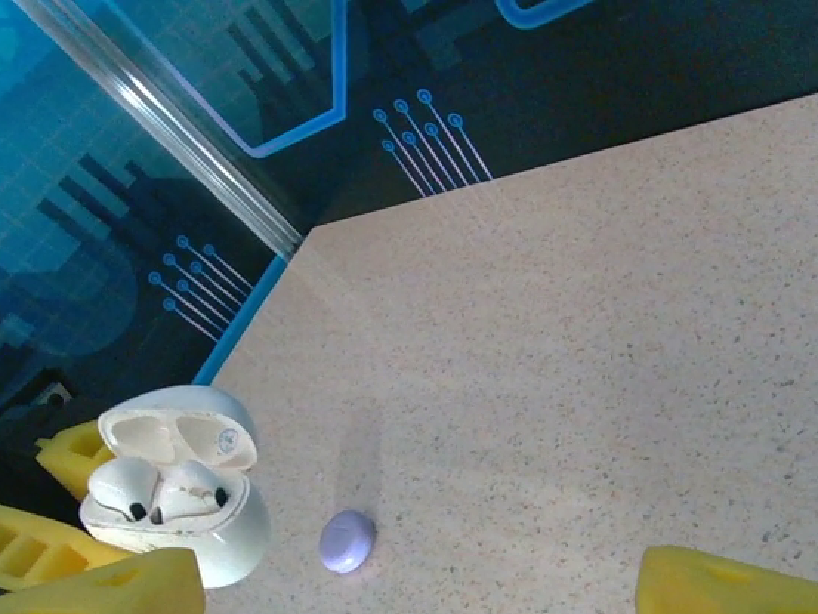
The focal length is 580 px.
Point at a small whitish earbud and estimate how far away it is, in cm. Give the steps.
Position in the image: (122, 484)
Edges: (112, 508), (136, 459)
Apparent span = √((136 - 112)² + (508 - 459)²) = 55 px
Actual span ≈ 1.3 cm
Depth = focal length × actual span / apparent span = 580 × 1.3 / 55 = 13.7 cm
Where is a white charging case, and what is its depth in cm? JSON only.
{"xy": [167, 428], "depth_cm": 14.8}
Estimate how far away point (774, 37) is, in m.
0.452
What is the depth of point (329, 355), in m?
0.680
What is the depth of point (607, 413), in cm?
40.5
